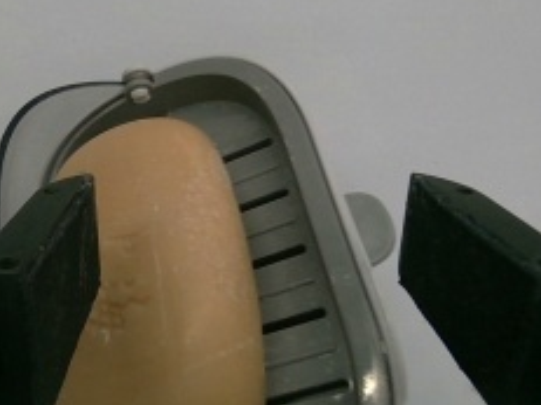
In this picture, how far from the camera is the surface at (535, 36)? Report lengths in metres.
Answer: 0.254 metres
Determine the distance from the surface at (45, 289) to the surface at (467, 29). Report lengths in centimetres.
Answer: 24.0 centimetres
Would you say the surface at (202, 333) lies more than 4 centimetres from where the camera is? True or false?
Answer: true
